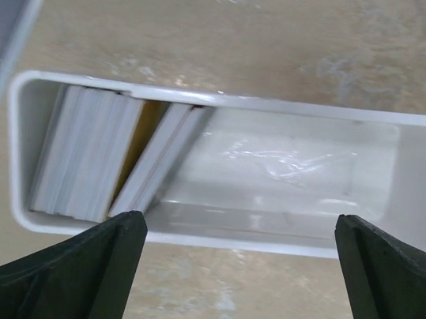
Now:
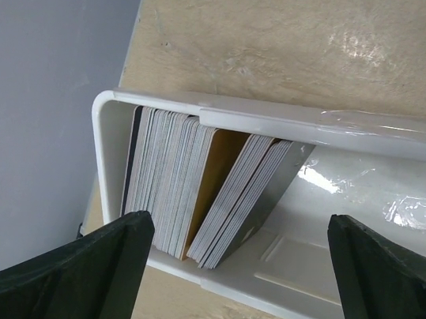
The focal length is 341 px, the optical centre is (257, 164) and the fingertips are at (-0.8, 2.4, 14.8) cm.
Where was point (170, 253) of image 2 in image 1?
[90, 220]
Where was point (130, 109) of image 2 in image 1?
[55, 88]
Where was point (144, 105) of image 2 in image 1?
[73, 83]
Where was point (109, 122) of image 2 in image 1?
[28, 100]
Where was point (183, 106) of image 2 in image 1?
[116, 84]
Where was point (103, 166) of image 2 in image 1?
[18, 140]
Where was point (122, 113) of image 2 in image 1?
[39, 93]
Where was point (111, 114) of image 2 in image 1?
[30, 92]
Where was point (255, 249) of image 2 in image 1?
[161, 212]
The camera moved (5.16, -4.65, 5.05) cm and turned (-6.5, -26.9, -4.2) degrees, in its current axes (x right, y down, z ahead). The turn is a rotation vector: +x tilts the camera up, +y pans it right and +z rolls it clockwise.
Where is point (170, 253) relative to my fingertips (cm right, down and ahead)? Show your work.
In image 1: (90, 220)
Lens distortion: small
With the camera's turn undone = (90, 220) rotated by (6.5, 26.9, 4.2) degrees = (261, 171)
Parallax in x = 261 - 170 = 91 px
Pixels from centre = 261 - 257 = 4 px
Depth = (focal length * move right - pixels from centre * move ahead) / parallax = (341 * 5.16 - 4 * 5.05) / 91 = (1759.56 - 20.2) / 91 = 1739.36 / 91 = 19.1 cm
Right of the camera = (x - centre x) * depth / focal length = (170 - 257) * 19.1 / 341 = -4.9 cm
Down from the camera = (y - centre y) * depth / focal length = (253 - 164) * 19.1 / 341 = 5.0 cm
Offset = (right, down, depth) - fingertips = (-4.9, 5.0, 19.1) - (-0.8, 2.4, 14.8) = (-4.1, 2.6, 4.3) cm
Between the fingers? no
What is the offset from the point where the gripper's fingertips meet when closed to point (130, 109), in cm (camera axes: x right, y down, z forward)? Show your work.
In image 1: (55, 88)
Lens distortion: small
With the camera's turn undone = (55, 88) rotated by (6.5, 26.9, 4.2) degrees = (238, 52)
Parallax in x = 238 - 130 = 108 px
Pixels from centre = 238 - 257 = -19 px
Depth = (focal length * move right - pixels from centre * move ahead) / parallax = (341 * 5.16 - (-19) * 5.05) / 108 = (1759.56 - (-95.95)) / 108 = 1855.51 / 108 = 17.2 cm
Right of the camera = (x - centre x) * depth / focal length = (130 - 257) * 17.2 / 341 = -6.4 cm
Down from the camera = (y - centre y) * depth / focal length = (109 - 164) * 17.2 / 341 = -2.8 cm
Offset = (right, down, depth) - fingertips = (-6.4, -2.8, 17.2) - (-0.8, 2.4, 14.8) = (-5.6, -5.2, 2.4) cm
Between the fingers? no
